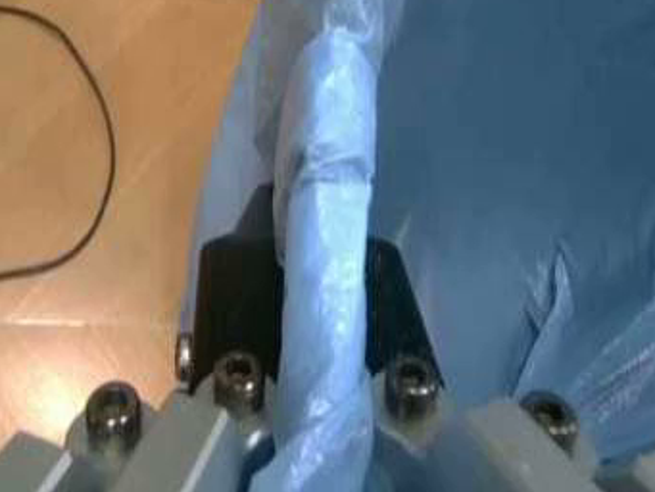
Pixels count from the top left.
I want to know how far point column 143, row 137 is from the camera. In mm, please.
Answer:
Close to 915 mm.
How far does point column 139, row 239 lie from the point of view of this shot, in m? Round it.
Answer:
Around 0.88 m.
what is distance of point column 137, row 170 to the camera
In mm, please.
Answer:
About 902 mm from the camera.
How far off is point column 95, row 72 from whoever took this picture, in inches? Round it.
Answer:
Approximately 36 in.
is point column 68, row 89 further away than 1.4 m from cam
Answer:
No
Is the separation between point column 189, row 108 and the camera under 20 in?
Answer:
No
